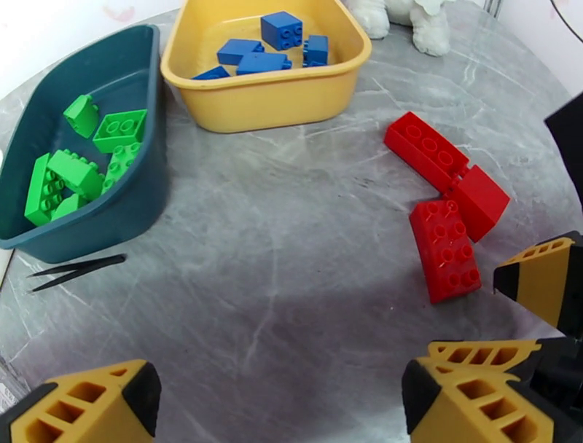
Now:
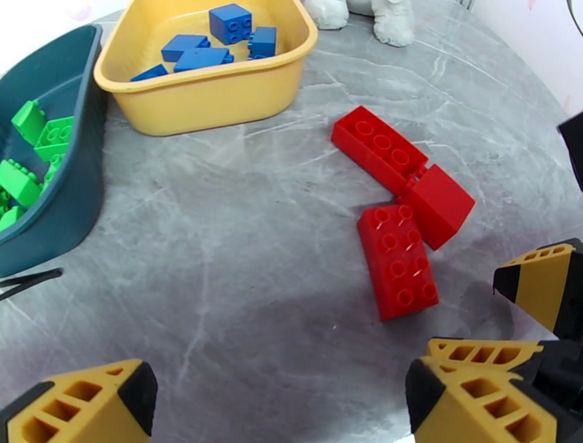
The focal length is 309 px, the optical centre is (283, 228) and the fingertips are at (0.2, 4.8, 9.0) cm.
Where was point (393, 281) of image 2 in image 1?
[443, 266]
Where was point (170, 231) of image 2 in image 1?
[240, 220]
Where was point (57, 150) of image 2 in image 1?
[120, 142]
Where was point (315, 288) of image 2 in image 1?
[375, 273]
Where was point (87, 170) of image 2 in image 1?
[158, 161]
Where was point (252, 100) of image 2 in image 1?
[314, 103]
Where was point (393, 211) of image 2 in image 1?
[441, 205]
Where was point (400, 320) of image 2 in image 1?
[448, 303]
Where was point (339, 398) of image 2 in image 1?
[395, 374]
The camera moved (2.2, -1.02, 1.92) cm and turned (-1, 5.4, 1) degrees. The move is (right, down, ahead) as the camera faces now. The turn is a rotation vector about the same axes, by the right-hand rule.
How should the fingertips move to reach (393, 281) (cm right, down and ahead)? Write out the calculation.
Match in image 1: (443, 266)
Lens distortion: small
Corrected for the turn = (443, 266) rotated by (1, -5.4, -1) degrees = (408, 257)
Parallax in y = 257 - 281 = -24 px
Pixels from centre = 257 - 228 = 29 px
Depth = (focal length × move down - pixels from centre × move ahead) / parallax = (309 × (-1.02) - 29 × 1.92) / (-24) = (-315.18 - 55.68) / (-24) = -370.86 / (-24) = 15.5 cm
Right of the camera ≈ 5.9 cm
Down from the camera ≈ 2.8 cm
From the fingertips = (right, down, depth) - fingertips = (5.9, 2.8, 15.5) - (0.2, 4.8, 9.0) = (5.7, -2.0, 6.5) cm
Would the fingertips close on that exact spot? no
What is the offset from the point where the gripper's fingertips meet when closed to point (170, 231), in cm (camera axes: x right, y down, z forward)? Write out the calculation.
Match in image 1: (240, 220)
Lens distortion: too large to triangulate
Estimated depth ≈ 18.4 cm
Right of the camera ≈ -7.1 cm
Down from the camera ≈ 0.2 cm
From the fingertips = (right, down, depth) - fingertips = (-7.1, 0.2, 18.4) - (0.2, 4.8, 9.0) = (-7.3, -4.6, 9.4) cm
Would the fingertips close on that exact spot? no
